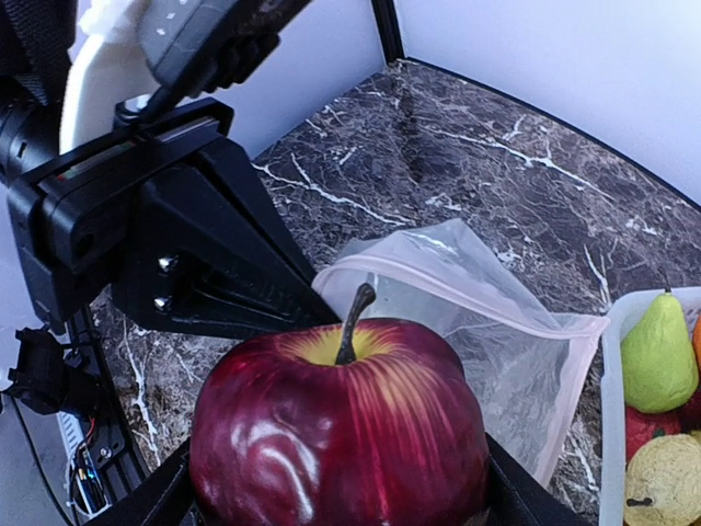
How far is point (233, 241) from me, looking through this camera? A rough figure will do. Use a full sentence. The distance from the camera to point (233, 241) comes out to 11 cm.
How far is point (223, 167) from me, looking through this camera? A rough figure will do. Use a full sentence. The distance from the camera to point (223, 167) comes out to 12 cm.
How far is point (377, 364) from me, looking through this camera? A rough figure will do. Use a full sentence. The distance from the camera to point (377, 364) comes out to 7 cm.
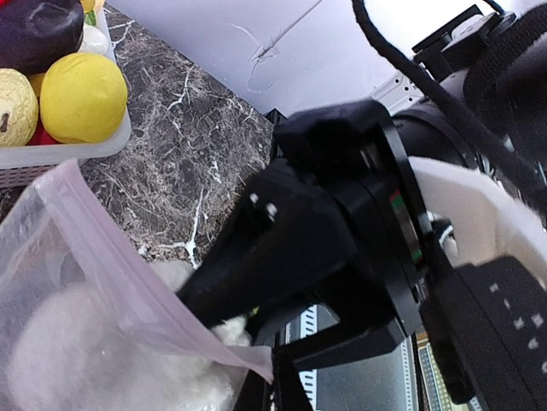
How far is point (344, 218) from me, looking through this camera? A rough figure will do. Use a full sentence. The distance from the camera to point (344, 218) comes out to 8 cm.
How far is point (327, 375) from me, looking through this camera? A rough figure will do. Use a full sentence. The distance from the camera to point (327, 375) comes out to 40 cm.
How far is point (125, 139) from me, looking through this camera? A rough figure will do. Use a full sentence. The distance from the camera to point (125, 139) comes out to 23 cm.
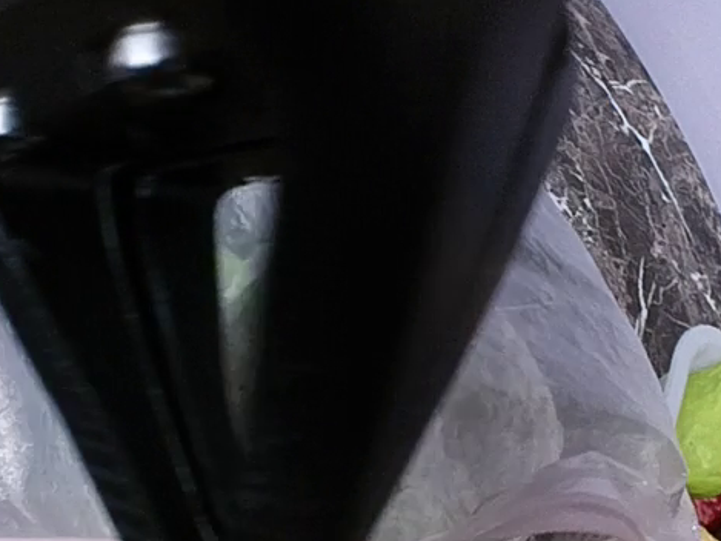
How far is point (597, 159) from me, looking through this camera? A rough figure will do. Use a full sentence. The distance from the camera to point (597, 159) comes out to 42 cm.
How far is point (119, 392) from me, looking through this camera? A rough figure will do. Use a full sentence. The distance from the camera to point (119, 392) comes out to 5 cm.
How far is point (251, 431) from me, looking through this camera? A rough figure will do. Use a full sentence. The distance from the camera to point (251, 431) comes out to 4 cm.
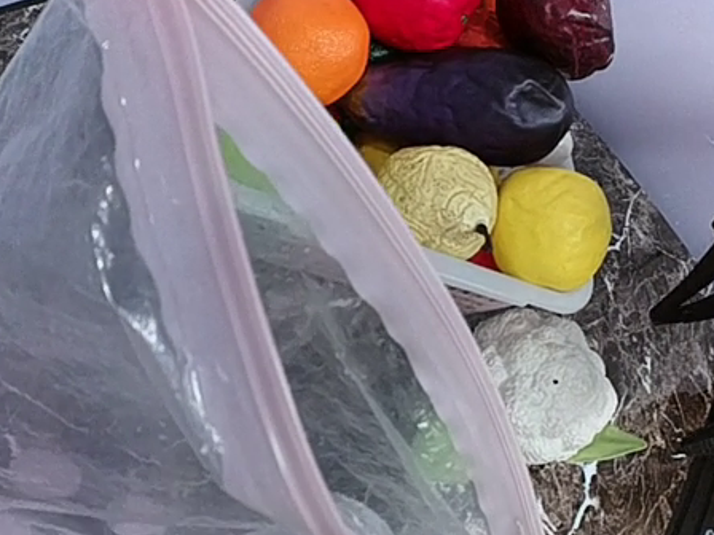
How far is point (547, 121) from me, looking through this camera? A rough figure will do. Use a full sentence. The distance from the camera to point (547, 121) comes out to 29 cm.
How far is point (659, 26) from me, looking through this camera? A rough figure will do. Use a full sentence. The distance from the camera to point (659, 26) comes out to 61 cm.
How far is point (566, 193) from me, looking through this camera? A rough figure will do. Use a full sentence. The distance from the camera to point (566, 193) comes out to 29 cm.
